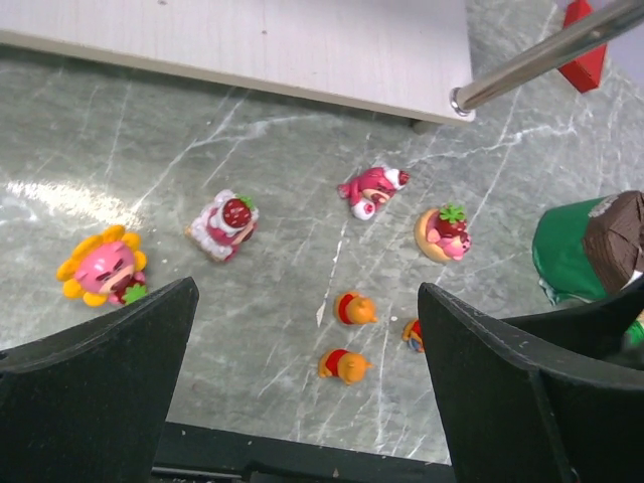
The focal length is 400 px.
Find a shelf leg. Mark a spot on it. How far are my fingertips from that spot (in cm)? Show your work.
Where the fingertips would meet: at (304, 290), depth ≈ 14.9 cm
Shelf leg: at (543, 55), depth ≈ 31.8 cm
Forward = object depth - fingertip depth = 31.8 - 14.9 = 16.9 cm
Right of the fingertips ≈ 18.8 cm
Down from the fingertips ≈ -17.1 cm
Total distance = √(forward² + right² + down²) = √(16.9² + 18.8² + (-17.1)²) = 30.5 cm
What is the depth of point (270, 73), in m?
0.305
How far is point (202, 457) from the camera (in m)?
0.319
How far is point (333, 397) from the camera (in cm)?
37.3
